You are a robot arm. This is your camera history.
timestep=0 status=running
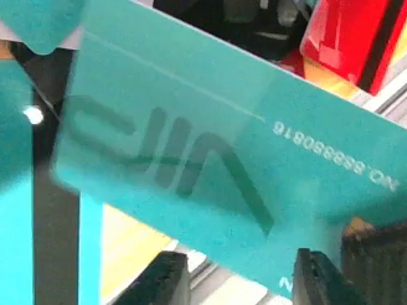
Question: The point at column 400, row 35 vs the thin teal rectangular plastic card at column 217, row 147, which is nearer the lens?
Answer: the thin teal rectangular plastic card at column 217, row 147

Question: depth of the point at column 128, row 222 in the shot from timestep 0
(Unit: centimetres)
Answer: approximately 14.7 cm

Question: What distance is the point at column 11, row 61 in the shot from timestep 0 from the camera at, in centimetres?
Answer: approximately 11.3 cm

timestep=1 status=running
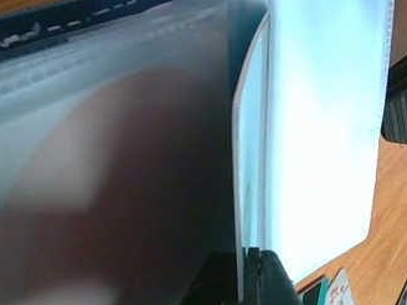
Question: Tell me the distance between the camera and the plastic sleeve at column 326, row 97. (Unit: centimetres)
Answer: approximately 13.0 cm

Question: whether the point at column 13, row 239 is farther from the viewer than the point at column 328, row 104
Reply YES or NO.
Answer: NO

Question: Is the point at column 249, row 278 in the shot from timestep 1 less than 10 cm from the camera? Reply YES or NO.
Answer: YES

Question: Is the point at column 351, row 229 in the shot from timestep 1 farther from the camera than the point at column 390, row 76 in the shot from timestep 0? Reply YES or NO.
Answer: NO

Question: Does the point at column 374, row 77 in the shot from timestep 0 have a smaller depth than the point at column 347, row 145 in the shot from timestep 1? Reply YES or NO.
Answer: NO

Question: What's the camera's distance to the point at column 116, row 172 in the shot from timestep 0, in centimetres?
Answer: approximately 11.7 cm

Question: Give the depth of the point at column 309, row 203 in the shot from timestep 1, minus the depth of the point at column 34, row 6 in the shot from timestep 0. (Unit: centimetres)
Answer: 3.3 cm

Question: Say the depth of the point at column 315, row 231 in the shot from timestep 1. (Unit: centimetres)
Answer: approximately 15.1 cm

